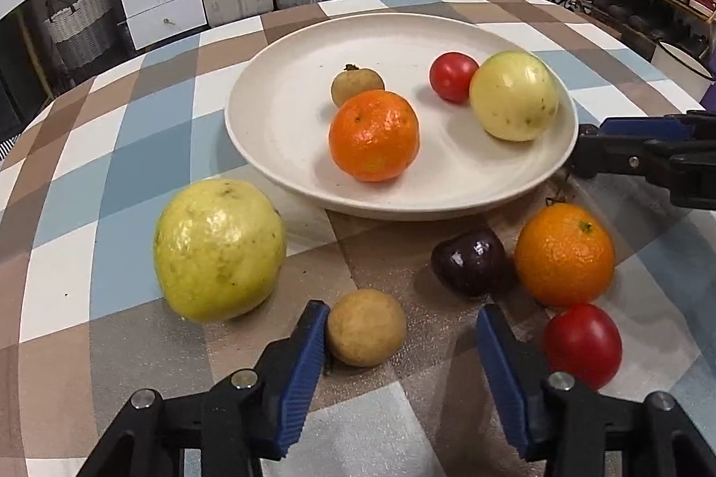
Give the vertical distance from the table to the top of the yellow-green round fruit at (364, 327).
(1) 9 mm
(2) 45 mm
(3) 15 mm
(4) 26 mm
4
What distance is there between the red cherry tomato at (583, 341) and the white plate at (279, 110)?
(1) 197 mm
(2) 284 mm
1
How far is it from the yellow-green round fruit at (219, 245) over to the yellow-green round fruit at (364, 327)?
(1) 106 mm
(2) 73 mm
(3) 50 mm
3
